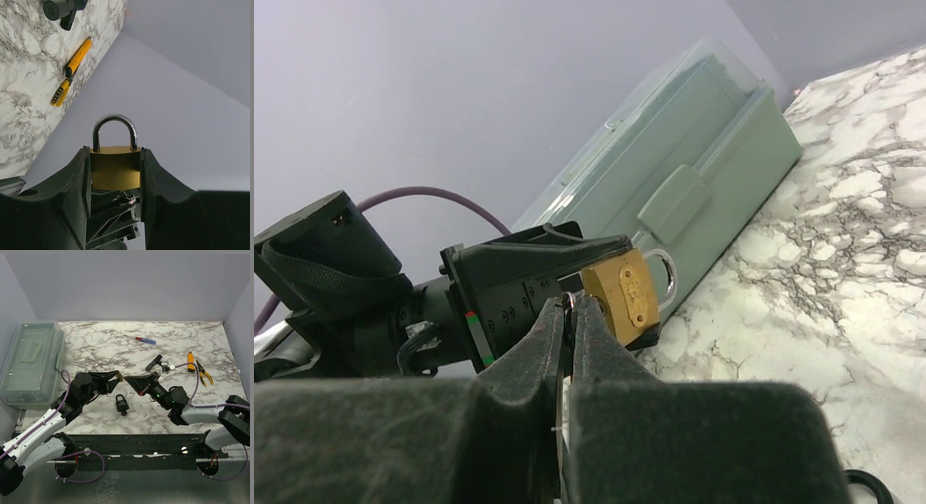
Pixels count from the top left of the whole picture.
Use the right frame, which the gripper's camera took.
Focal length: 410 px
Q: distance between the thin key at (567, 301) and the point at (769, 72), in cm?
80 centimetres
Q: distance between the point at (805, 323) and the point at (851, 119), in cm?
33 centimetres
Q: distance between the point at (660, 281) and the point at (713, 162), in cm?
16 centimetres
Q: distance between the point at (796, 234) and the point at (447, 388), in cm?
50 centimetres
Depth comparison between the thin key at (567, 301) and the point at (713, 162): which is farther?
The point at (713, 162)
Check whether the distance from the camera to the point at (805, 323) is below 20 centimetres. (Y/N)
N
